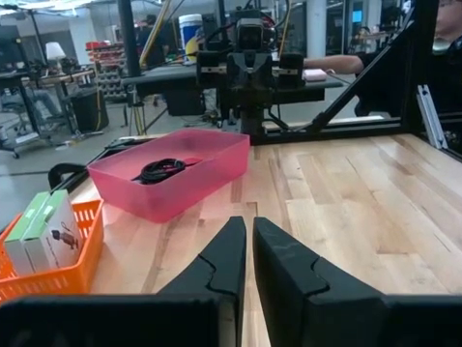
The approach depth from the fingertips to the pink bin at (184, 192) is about 34 centimeters.
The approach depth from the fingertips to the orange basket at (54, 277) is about 16 centimeters.
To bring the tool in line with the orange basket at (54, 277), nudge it left.
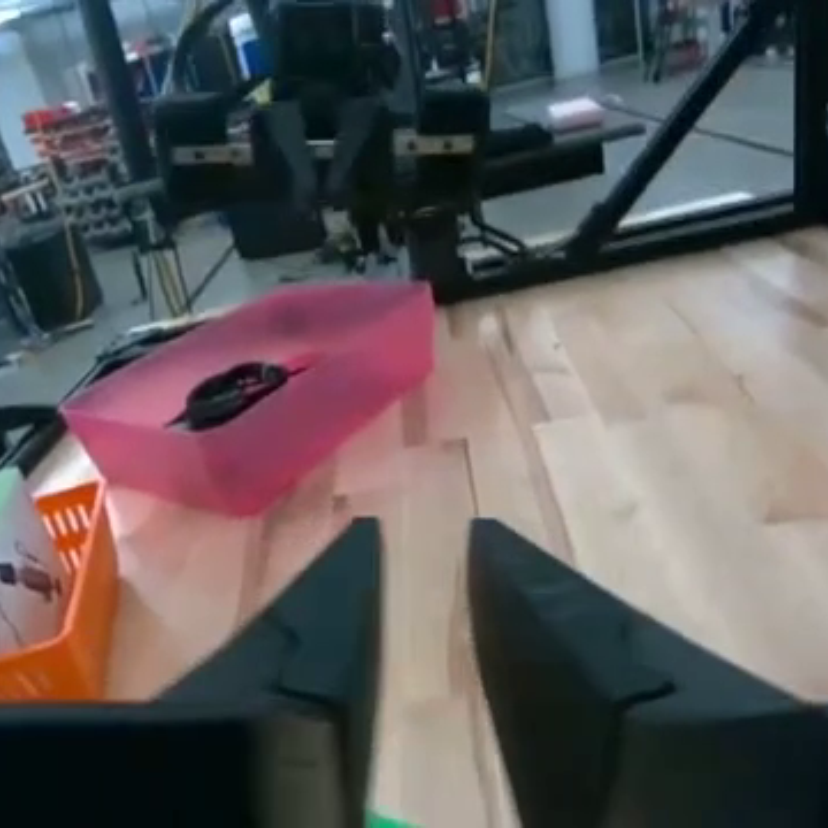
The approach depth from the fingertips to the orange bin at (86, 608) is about 20 centimeters.
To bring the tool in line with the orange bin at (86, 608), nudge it left.
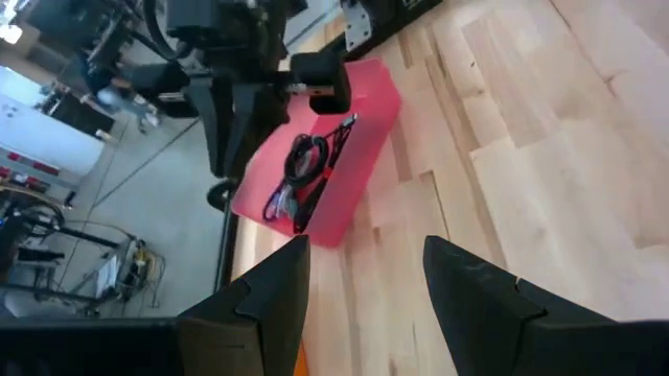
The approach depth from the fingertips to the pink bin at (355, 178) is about 32 centimeters.
